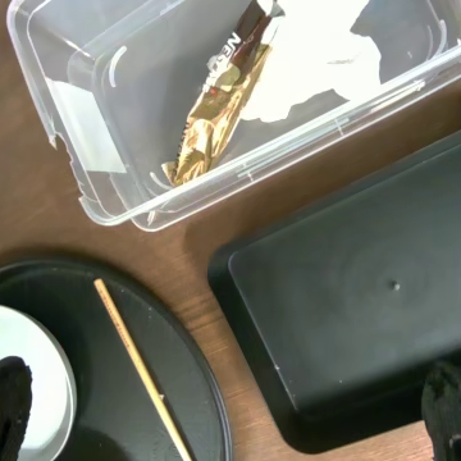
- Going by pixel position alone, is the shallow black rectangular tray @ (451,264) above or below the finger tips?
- above
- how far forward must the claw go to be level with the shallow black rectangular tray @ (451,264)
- approximately 0.221 m
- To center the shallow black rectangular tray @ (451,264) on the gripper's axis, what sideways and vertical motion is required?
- right 0.182 m, then down 0.093 m
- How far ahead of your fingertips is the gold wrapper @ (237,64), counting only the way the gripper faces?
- approximately 0.252 m
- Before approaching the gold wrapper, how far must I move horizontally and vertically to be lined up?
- right 0.008 m, then up 0.055 m
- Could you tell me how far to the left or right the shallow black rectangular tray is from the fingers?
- right 0.182 m
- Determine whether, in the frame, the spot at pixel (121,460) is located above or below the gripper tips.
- below
